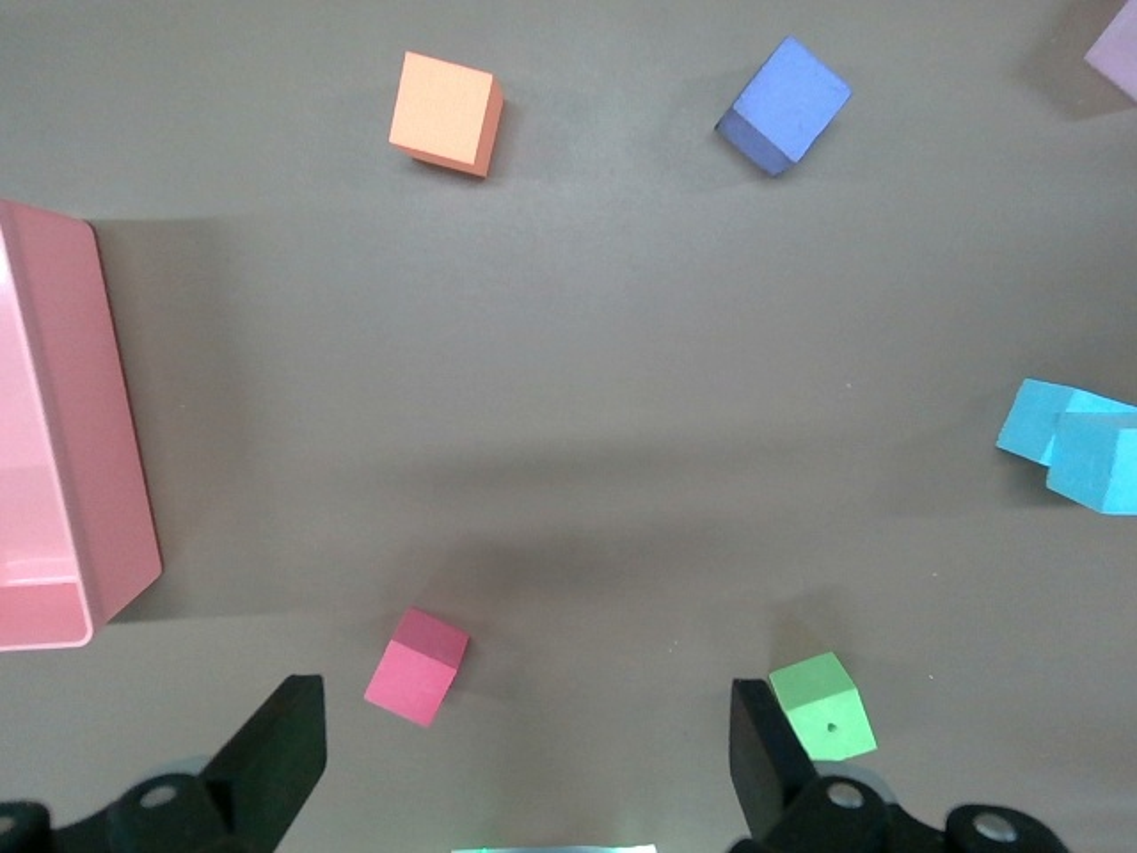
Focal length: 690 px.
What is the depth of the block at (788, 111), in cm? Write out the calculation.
Actual size: about 5.9 cm
Opposite edges: (750, 81), (818, 135)
Apparent size = sqrt((818 - 750)^2 + (135 - 81)^2) = 87 px
Distance from the camera = focal length * actual size / apparent size = 690 * 5.9 / 87 = 46.8 cm
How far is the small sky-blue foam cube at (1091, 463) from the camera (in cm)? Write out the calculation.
Actual size: about 6.5 cm
Opposite edges: (1091, 414), (1091, 507)
Apparent size = 507 - 414 = 93 px
Distance from the camera = focal length * actual size / apparent size = 690 * 6.5 / 93 = 48.2 cm
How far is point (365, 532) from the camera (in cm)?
59.2
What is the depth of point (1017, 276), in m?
0.539
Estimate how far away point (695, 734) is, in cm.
62.9
